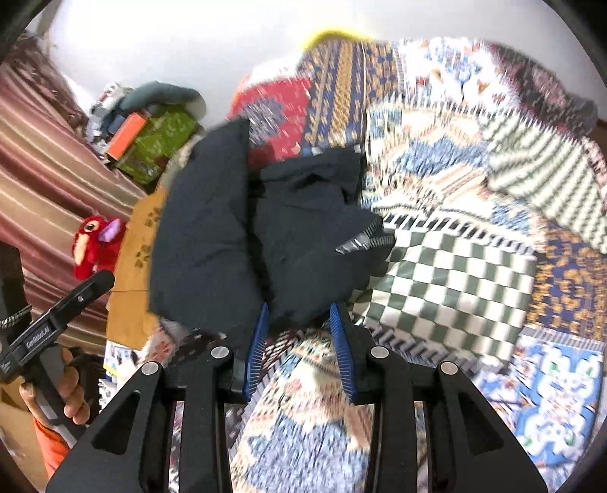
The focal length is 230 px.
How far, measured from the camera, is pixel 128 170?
3.690ft

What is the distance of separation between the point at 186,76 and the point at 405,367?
1.537 meters

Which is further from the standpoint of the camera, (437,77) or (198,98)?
(198,98)

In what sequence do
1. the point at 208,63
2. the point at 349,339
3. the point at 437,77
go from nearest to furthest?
the point at 349,339, the point at 437,77, the point at 208,63

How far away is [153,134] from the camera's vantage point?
1.069 meters

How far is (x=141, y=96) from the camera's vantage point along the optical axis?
87.4 centimetres

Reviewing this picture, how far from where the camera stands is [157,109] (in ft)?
3.474

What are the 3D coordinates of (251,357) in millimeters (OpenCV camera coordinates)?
(-16, 37, 75)

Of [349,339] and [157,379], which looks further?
[349,339]

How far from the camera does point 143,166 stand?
3.635 ft

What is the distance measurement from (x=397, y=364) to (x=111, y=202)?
1.728m

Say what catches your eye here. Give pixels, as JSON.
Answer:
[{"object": "red plush toy", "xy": [95, 243]}, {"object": "bedspread", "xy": [455, 266]}, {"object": "jacket", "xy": [235, 235]}]

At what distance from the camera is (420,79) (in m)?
0.188

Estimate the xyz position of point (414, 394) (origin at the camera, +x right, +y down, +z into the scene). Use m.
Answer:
(0.039, 0.046, 0.059)

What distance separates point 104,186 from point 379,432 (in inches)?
68.87

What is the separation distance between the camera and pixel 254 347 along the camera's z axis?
3.20 inches

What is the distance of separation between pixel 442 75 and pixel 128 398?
36.4cm

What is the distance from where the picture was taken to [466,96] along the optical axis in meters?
0.168
